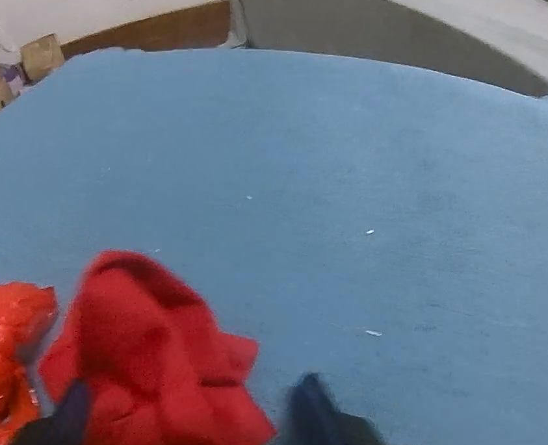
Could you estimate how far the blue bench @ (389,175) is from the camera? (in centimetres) 20.0
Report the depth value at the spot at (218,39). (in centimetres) 220.5
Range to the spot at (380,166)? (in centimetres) 20.5
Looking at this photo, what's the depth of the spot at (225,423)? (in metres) 0.108
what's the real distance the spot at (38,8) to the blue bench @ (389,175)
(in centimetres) 232.0
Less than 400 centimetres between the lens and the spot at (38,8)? yes
